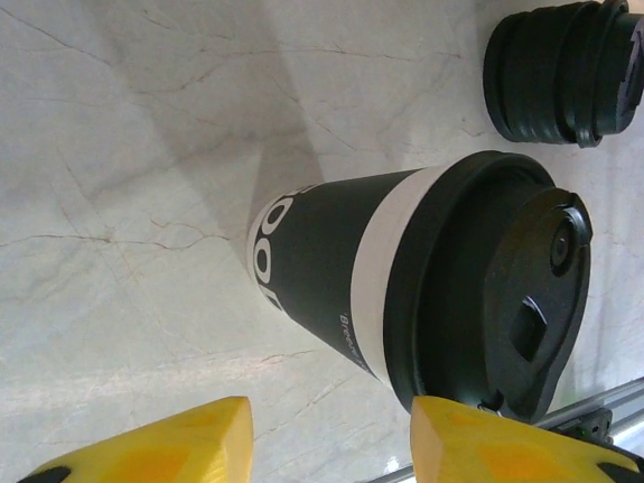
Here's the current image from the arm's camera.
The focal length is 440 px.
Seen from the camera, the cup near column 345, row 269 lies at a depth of 13.3 centimeters.
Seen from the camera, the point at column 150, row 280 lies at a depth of 18.7 centimeters.
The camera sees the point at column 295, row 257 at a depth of 16.2 centimeters.
